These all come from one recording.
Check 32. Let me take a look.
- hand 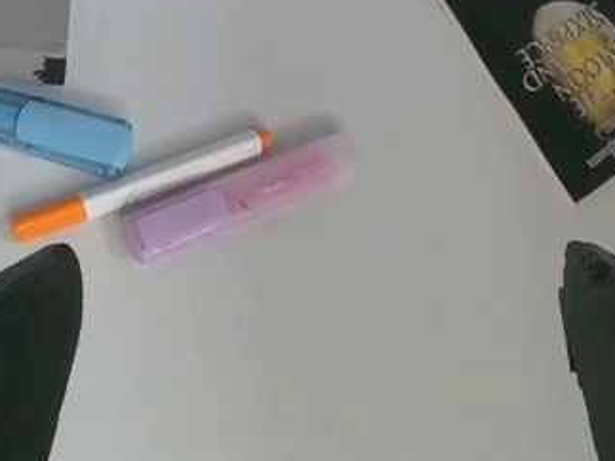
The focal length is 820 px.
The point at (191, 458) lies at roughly 36.3 cm from the camera.
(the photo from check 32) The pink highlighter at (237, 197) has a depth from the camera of 37.7 cm.
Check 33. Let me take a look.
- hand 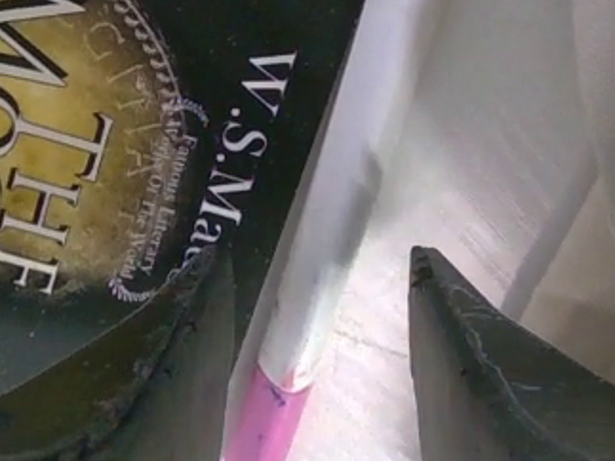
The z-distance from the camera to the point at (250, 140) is 14.6 cm.
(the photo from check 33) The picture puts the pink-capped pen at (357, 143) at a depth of 14.7 cm.
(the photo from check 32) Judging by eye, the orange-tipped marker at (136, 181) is 36.5 cm from the camera.
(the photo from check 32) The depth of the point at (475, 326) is 41.5 cm.
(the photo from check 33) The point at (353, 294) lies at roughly 16.2 cm from the camera.
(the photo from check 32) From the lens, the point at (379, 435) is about 39.0 cm away.
